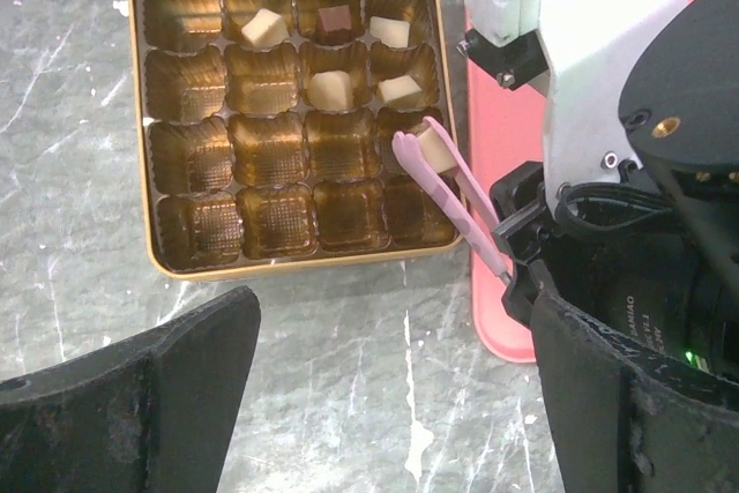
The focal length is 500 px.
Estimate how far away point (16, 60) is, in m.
0.318
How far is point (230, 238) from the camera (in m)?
0.322
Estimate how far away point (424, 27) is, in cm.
32.9
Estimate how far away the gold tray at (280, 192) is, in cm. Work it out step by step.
Real size: about 18.1 cm
Edge pixels: (139, 126), (450, 104)
Size in pixels = sqrt((450 - 139)^2 + (126 - 104)^2) = 312 px
Distance = focal length * real size / size in pixels = 500 * 18.1 / 312 = 29.0 cm
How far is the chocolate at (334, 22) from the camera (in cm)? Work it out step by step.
Real size: about 2.2 cm
Edge pixels: (334, 7), (334, 44)
Size in pixels = 44 - 7 = 37 px
Distance = focal length * real size / size in pixels = 500 * 2.2 / 37 = 29.7 cm
